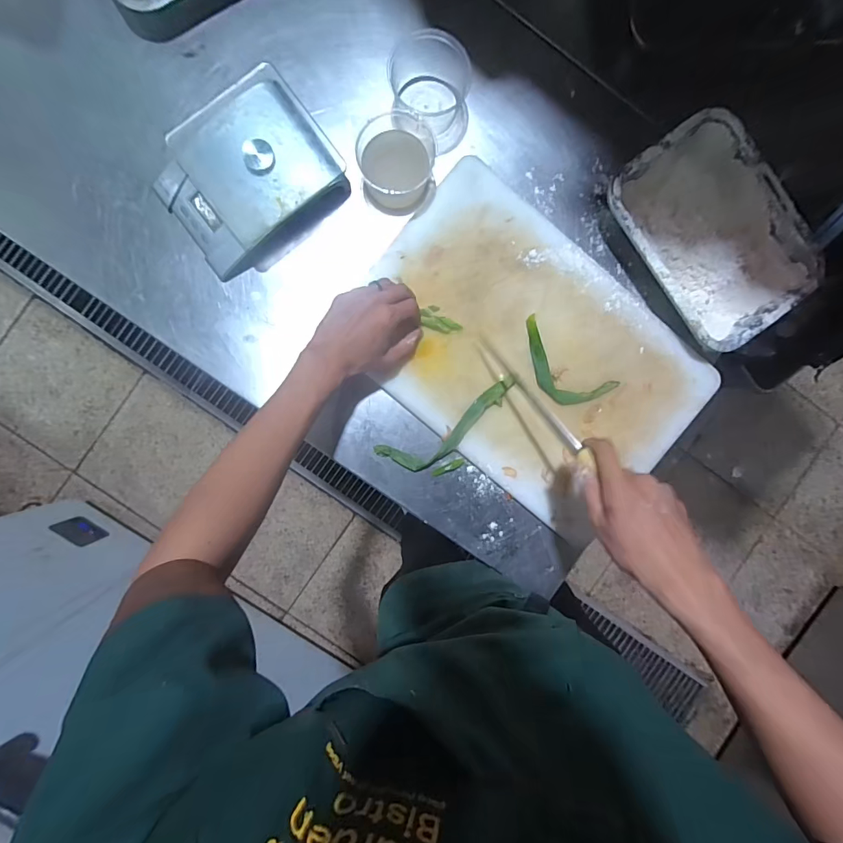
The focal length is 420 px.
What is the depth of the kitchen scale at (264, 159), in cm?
49.1
